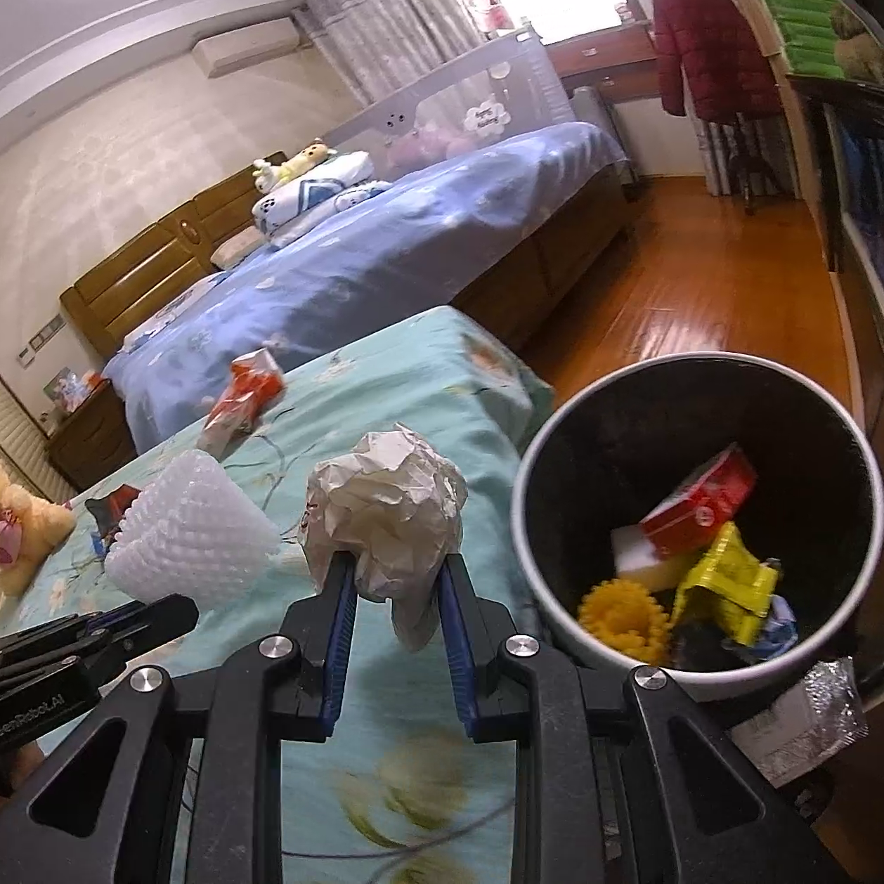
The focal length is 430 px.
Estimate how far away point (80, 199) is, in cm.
168.9
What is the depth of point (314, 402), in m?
0.371
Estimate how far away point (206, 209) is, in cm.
216.7
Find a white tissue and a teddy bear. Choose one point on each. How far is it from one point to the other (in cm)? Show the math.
White tissue: at (389, 502), depth ≈ 11.0 cm
Teddy bear: at (268, 175), depth ≈ 157.8 cm
Offset in the image plane ≈ 136.0 cm
Depth offset = 157.8 - 11.0 = 146.8 cm
Total distance = √(offset in the image plane² + depth offset²) = √(136.0² + 146.8²) = 200.1 cm
